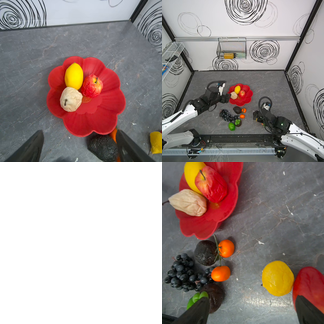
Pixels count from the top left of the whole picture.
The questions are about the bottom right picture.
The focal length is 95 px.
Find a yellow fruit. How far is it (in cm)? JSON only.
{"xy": [278, 278], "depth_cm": 14.7}
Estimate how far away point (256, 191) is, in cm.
23.5
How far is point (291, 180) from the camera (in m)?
0.200
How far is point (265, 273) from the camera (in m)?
0.158
